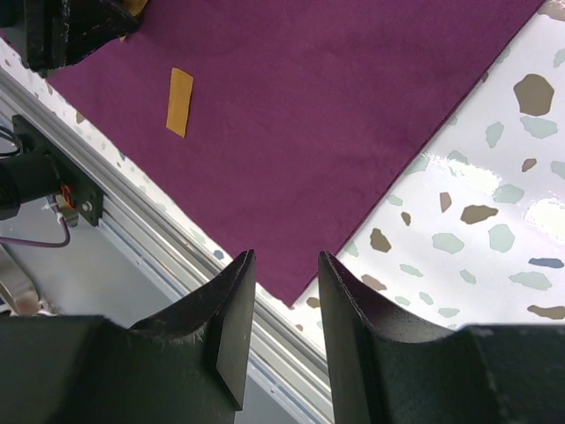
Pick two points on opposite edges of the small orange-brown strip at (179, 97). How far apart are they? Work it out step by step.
Real size ≈ 5.6 cm
Opposite edges: (175, 132), (183, 72)
Size in pixels = sqrt((183 - 175)^2 + (132 - 72)^2) = 61 px
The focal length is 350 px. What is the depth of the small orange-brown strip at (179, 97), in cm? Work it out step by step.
Depth = focal length * real size / size in pixels = 350 * 5.6 / 61 = 32.1 cm
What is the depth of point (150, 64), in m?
0.310
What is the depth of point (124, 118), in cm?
36.1
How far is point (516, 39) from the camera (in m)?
0.167
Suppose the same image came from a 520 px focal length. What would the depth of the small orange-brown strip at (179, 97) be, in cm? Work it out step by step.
Depth = focal length * real size / size in pixels = 520 * 5.6 / 61 = 47.7 cm
